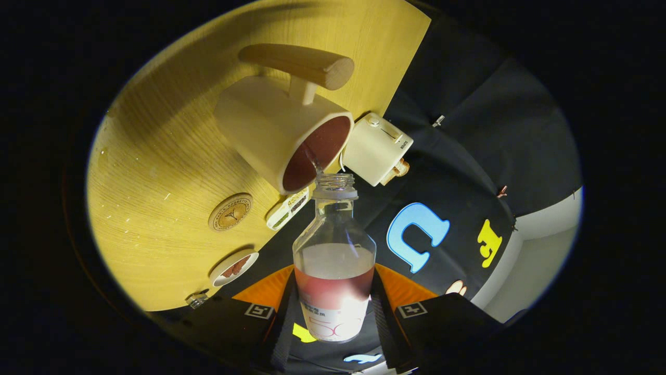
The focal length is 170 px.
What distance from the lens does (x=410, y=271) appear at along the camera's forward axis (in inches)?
25.34

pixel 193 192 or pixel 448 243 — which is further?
pixel 448 243

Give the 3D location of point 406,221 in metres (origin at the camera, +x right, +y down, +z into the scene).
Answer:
(0.300, 0.138, 0.701)

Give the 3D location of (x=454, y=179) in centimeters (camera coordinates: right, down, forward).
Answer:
(66.6, -9.7, 80.9)

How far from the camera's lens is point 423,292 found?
0.080 m

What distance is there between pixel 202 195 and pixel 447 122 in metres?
1.127

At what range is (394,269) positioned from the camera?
0.639 m

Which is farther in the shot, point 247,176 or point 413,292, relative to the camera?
point 247,176

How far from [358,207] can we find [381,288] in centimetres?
60.5

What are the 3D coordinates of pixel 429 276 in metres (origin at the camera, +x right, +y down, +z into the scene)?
(0.442, 0.457, 0.645)

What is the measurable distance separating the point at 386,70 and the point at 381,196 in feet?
1.851

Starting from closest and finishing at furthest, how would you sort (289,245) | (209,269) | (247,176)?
(247,176)
(209,269)
(289,245)

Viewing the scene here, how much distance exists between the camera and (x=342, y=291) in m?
0.093

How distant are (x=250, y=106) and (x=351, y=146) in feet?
1.291

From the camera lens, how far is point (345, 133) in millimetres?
138

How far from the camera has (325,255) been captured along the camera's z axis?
0.318ft

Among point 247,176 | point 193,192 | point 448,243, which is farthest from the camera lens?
point 448,243

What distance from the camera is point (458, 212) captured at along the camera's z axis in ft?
2.459

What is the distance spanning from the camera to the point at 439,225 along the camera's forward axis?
2.345 feet

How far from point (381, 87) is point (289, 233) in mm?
664

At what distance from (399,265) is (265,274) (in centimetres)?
56.6

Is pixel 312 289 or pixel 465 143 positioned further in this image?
pixel 465 143

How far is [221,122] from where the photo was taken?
11.0cm
